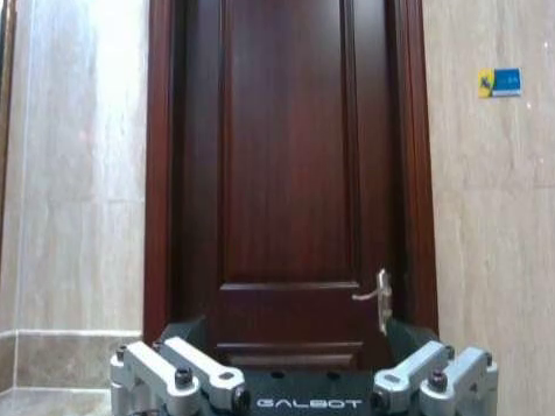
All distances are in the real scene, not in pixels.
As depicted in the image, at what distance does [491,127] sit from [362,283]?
49.8cm

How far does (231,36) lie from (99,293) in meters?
0.71

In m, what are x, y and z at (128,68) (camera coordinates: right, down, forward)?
(-0.452, -0.322, 1.151)

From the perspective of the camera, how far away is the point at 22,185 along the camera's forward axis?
1120 mm

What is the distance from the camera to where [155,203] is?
1.07 m

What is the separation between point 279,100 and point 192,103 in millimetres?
275

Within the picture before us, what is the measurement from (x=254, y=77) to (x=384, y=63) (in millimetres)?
413

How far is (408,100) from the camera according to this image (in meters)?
1.08

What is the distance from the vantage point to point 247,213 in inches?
46.14

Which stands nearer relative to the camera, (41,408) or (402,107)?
(41,408)

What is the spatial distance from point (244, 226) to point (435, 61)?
676mm

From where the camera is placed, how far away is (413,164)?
1058 mm

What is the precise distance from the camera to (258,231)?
3.826 ft

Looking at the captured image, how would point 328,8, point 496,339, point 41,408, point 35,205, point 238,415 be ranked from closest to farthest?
point 238,415 → point 41,408 → point 496,339 → point 35,205 → point 328,8

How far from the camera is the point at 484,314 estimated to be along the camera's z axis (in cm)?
102.1

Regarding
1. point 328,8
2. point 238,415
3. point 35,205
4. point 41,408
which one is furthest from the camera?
point 328,8

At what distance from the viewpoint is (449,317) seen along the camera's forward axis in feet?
3.36

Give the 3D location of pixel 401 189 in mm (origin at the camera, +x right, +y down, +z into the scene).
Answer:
(365, -43, 1104)

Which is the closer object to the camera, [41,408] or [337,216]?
[41,408]

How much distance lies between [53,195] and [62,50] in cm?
34.1

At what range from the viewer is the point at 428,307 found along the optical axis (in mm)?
1010

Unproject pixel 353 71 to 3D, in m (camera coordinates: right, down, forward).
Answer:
(0.245, -0.328, 1.199)
